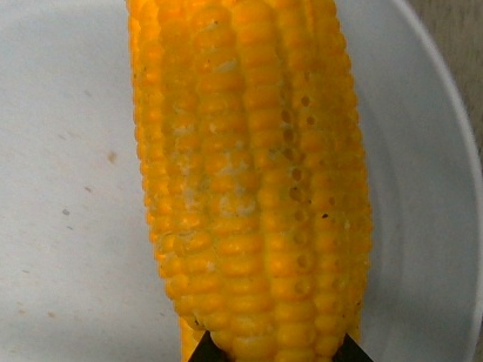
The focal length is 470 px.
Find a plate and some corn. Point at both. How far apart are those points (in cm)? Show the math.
Plate: pixel (12, 340), depth ≈ 14.8 cm
Corn: pixel (247, 111), depth ≈ 8.1 cm
Difference in the image plane ≈ 9.1 cm
Depth difference = 14.8 − 8.1 = 6.7 cm
Distance = √(difference in the image plane² + depth difference²) = √(9.1² + 6.7²) = 11.3 cm
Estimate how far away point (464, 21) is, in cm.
16.5
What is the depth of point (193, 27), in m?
0.08
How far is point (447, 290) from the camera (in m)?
0.14
